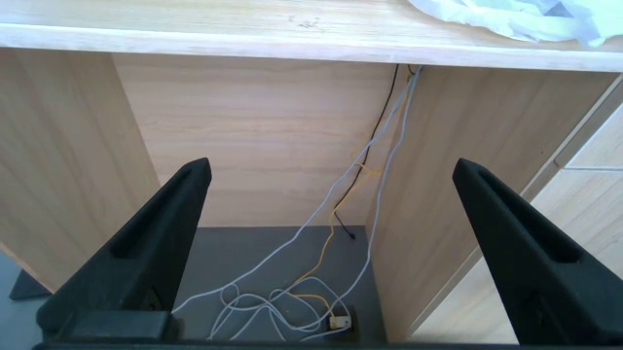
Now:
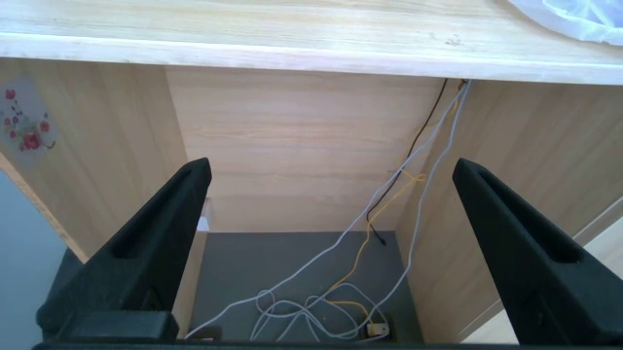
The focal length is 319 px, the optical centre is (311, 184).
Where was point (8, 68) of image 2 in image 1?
out of view
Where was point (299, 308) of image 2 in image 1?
[262, 301]
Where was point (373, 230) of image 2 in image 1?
[341, 225]
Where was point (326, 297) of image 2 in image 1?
[290, 291]
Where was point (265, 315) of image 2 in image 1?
[228, 308]
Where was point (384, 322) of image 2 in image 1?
[346, 315]
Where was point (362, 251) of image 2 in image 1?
[330, 245]
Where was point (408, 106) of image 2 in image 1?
[362, 99]
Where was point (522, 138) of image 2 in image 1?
[458, 128]
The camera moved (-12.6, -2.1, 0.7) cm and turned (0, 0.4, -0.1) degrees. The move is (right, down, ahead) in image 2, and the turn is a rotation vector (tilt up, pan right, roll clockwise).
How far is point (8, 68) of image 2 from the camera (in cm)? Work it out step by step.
In image 1: out of view, so can't triangulate
Depth ≈ 31.1 cm
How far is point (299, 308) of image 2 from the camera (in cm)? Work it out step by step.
In image 1: (262, 301)
Lens distortion: small
Without the rotation = (262, 301) rotated by (0, -0.4, 0.1) degrees = (260, 301)
Parallax in x = 260 - 299 = -39 px
Pixels from centre = 260 - 311 = -51 px
Depth = (focal length * move right - pixels from centre * move ahead) / parallax = (319 * (-12.6) - (-51) * 0.7) / (-39) = (-4019.4 - (-35.7)) / (-39) = -3983.7 / (-39) = 102.1 cm
